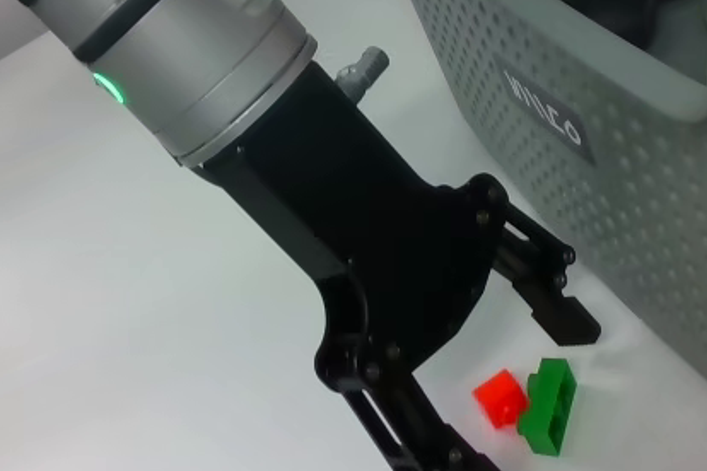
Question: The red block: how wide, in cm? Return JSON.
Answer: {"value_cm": 1.7}

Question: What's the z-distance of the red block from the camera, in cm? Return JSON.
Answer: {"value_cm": 36.7}

